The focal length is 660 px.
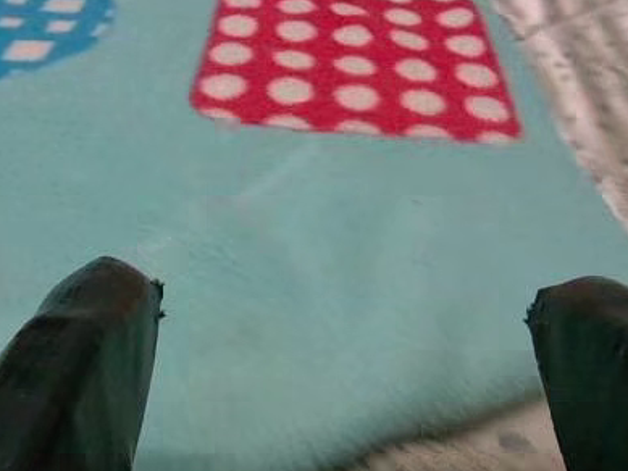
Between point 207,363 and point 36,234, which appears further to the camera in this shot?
point 36,234

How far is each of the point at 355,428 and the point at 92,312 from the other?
0.275 ft

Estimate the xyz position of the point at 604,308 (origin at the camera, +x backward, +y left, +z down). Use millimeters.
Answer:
(-86, -38, 10)

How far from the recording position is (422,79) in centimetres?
29.9

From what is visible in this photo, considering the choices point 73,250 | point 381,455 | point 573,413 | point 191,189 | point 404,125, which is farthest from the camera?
point 404,125

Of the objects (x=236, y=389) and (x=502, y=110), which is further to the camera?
(x=502, y=110)

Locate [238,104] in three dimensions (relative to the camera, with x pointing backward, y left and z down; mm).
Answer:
(-264, 30, -52)

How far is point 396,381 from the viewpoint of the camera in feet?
0.513

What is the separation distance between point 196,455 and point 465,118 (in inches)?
7.53

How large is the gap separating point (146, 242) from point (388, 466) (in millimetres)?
95

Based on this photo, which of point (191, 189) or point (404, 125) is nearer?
point (191, 189)

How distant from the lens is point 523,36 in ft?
1.166

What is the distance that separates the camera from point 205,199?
0.212m

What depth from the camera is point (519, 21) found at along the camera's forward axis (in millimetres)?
371

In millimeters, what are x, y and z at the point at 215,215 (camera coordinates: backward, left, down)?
(-205, 31, -6)

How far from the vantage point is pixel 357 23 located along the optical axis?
1.104ft

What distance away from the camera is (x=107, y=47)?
28.7cm

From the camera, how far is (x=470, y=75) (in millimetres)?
307

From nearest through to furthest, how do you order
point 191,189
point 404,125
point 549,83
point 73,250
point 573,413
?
point 573,413 → point 73,250 → point 191,189 → point 404,125 → point 549,83

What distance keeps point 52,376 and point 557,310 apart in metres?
0.070

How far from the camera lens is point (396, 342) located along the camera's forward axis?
167 millimetres

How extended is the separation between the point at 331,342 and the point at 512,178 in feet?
0.376

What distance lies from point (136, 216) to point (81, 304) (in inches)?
4.96
